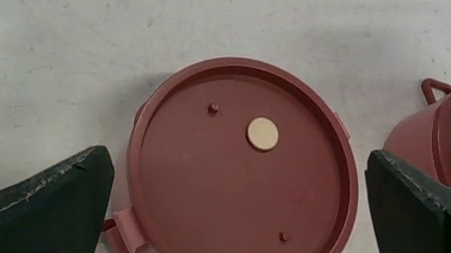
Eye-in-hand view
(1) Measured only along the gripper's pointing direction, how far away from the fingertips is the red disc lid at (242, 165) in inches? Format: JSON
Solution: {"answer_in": 2.8}
